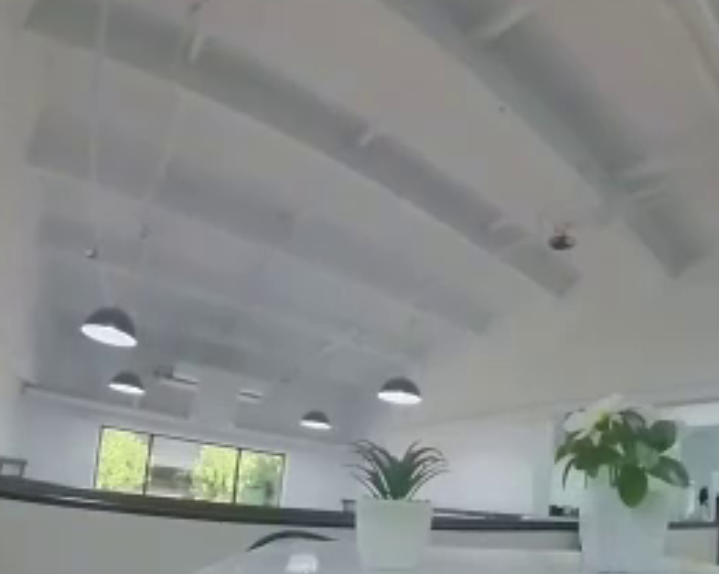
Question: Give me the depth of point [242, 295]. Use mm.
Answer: 5374

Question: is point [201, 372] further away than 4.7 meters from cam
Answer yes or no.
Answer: yes

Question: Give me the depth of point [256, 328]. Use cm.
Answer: 578.4

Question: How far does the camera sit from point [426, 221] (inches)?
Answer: 162.0

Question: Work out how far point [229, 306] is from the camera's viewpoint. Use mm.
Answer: 5497

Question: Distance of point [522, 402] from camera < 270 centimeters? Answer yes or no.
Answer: no

